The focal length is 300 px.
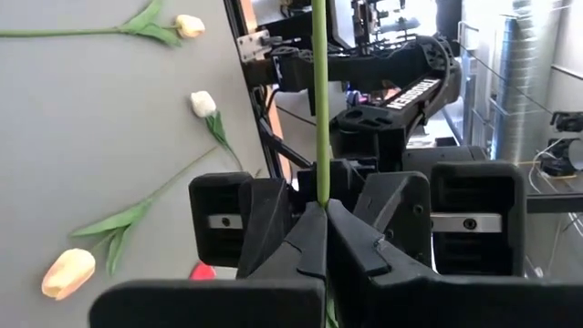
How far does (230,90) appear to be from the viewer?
595 mm

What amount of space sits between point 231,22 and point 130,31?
0.27 meters

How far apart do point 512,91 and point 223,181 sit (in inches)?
195.63

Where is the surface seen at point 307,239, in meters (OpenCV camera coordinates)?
(0.004, 0.019, 0.073)

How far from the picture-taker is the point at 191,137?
0.48 meters

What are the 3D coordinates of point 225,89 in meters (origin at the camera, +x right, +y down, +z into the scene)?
(-0.129, -0.145, 0.580)

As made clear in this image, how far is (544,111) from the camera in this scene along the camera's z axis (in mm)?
3926

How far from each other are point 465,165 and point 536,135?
5.09 meters

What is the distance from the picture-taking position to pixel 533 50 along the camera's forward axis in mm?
3769

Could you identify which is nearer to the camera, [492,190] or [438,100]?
[492,190]

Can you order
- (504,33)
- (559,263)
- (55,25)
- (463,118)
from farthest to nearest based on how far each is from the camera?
1. (463,118)
2. (504,33)
3. (559,263)
4. (55,25)

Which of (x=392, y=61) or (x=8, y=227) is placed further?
(x=392, y=61)

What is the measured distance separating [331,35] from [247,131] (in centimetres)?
56.1

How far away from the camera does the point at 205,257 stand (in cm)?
20.3

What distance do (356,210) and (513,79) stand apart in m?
4.95

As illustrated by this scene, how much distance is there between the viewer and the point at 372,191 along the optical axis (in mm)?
143

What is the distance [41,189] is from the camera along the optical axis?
27.1 centimetres

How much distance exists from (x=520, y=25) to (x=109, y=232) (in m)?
4.95

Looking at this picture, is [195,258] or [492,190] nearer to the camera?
[492,190]

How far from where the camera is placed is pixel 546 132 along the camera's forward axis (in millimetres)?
3967

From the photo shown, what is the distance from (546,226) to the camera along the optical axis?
363.3cm

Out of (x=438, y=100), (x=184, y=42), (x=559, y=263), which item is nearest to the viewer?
(x=438, y=100)

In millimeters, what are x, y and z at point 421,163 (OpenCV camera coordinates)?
(103, 0, 235)
